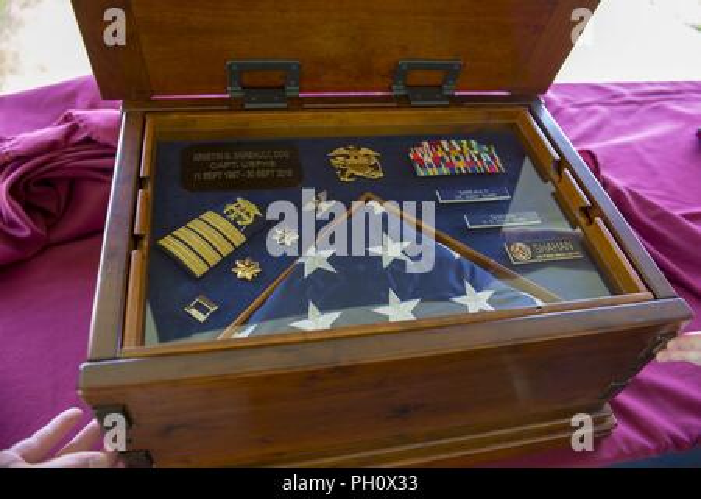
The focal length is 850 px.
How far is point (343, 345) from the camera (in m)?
0.74
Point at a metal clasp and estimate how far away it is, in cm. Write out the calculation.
Pixel: (260, 92)
Edges: (229, 81), (298, 84)
Size in pixels = √((298 − 229)² + (84 − 81)²) = 69 px
True size ≈ 7.5 cm
Distance from the camera = focal length × true size / size in pixels = 850 × 7.5 / 69 = 92.4 cm
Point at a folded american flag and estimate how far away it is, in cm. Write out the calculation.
Pixel: (377, 289)
Edges: (237, 329), (536, 298)
Size in pixels = √((536 − 237)² + (329 − 298)²) = 301 px
True size ≈ 29.8 cm
Distance from the camera = focal length × true size / size in pixels = 850 × 29.8 / 301 = 84.2 cm
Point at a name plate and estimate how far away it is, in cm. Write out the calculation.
Pixel: (240, 166)
Edges: (183, 167), (299, 164)
Size in pixels = √((299 − 183)² + (167 − 164)²) = 116 px
True size ≈ 12.9 cm
Distance from the camera = focal length × true size / size in pixels = 850 × 12.9 / 116 = 94.5 cm
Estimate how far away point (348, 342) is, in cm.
74.5
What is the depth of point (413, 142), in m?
1.00
